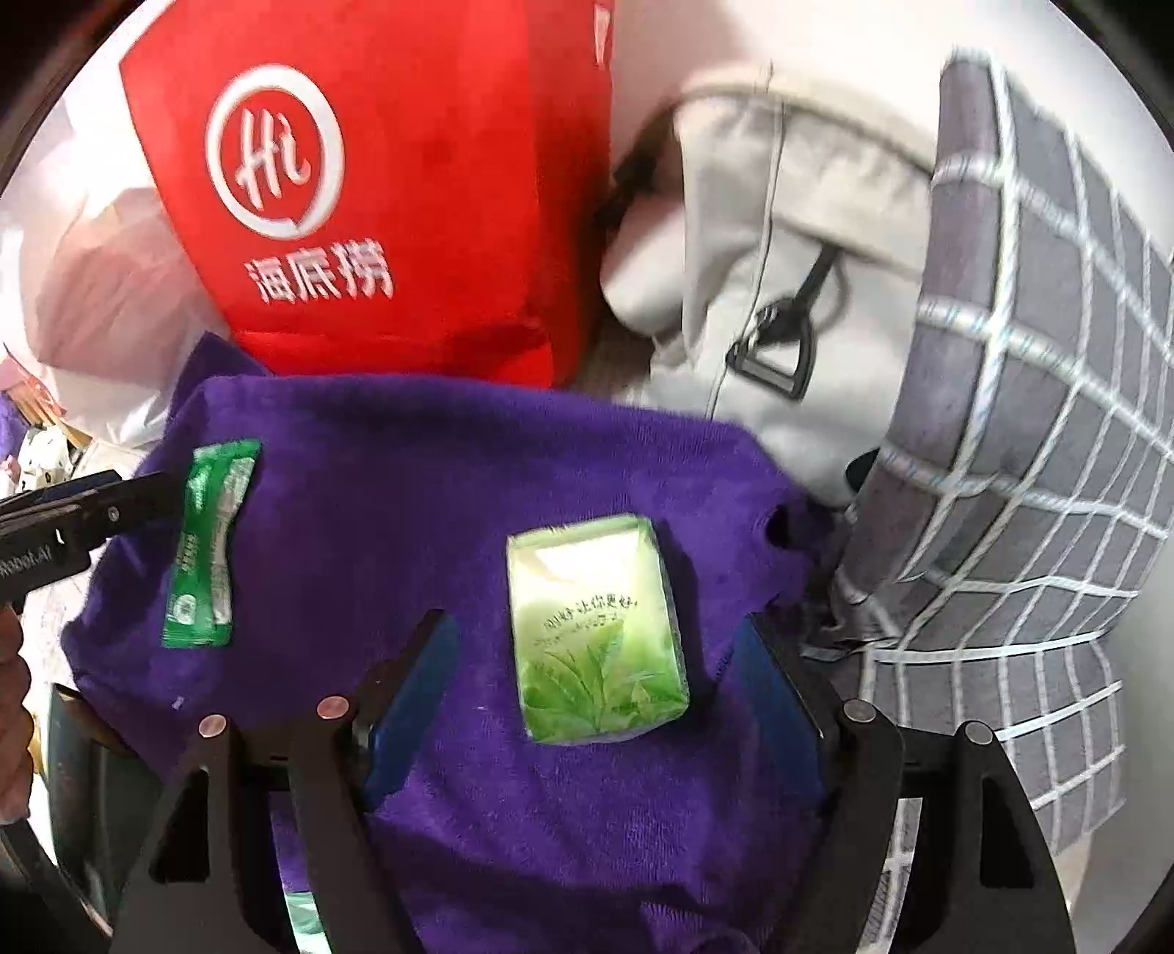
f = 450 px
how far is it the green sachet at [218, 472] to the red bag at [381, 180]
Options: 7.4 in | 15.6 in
7.4 in
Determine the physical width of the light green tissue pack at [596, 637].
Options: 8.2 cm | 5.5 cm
5.5 cm
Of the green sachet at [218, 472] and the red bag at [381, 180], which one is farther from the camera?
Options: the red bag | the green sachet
the green sachet
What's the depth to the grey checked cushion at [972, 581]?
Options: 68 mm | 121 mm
121 mm
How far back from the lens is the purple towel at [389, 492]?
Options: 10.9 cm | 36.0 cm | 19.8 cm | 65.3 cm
19.8 cm
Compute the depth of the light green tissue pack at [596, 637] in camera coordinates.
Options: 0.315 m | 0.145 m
0.145 m
